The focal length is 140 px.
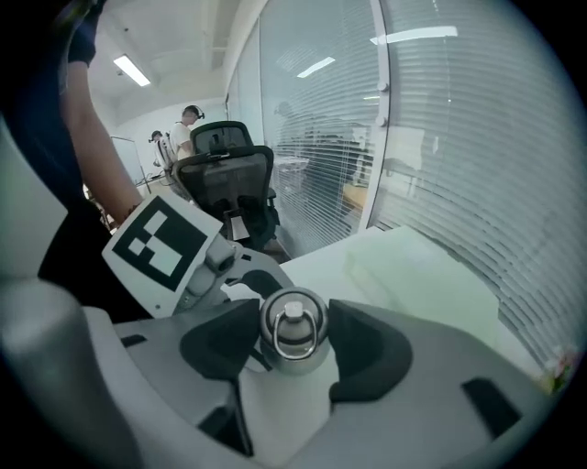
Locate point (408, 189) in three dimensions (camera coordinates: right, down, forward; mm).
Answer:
(316, -120, 306)

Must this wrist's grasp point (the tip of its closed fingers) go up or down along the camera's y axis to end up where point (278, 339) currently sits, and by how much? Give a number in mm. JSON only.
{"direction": "down", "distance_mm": 20}

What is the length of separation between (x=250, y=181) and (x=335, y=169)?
438 mm

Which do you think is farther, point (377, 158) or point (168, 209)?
point (377, 158)

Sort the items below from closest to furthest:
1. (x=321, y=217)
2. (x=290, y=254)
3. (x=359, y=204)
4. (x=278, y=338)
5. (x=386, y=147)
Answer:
(x=278, y=338) → (x=386, y=147) → (x=359, y=204) → (x=321, y=217) → (x=290, y=254)

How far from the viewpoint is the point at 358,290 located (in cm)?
23.9

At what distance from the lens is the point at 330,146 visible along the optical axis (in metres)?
0.513

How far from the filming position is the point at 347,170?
488 millimetres

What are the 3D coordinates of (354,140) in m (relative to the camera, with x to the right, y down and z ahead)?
(0.211, -0.320, 0.405)

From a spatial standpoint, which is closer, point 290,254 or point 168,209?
point 168,209

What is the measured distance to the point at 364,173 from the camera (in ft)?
1.386

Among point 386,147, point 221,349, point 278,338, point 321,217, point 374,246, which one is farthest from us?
point 321,217

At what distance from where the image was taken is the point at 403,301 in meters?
0.158

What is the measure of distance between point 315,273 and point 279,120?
97.2cm

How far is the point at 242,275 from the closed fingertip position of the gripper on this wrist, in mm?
60

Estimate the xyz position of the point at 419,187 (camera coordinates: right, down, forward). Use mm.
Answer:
(329, -118, 276)

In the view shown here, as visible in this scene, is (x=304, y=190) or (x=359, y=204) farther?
(x=304, y=190)

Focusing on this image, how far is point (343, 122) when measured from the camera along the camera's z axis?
0.407 metres

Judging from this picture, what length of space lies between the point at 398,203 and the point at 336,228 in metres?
0.331

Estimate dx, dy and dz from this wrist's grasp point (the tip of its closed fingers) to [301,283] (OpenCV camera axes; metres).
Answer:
(0.022, 0.048, 0.157)

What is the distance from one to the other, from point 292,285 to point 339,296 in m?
0.117

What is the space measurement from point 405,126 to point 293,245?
1036mm

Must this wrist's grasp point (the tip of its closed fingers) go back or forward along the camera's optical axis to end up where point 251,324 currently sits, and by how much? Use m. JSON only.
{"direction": "back", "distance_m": 0.024}

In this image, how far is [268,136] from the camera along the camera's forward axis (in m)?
0.978

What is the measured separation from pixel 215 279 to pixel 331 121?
63.0cm

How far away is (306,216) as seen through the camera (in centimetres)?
86.1

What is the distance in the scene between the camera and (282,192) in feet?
3.530
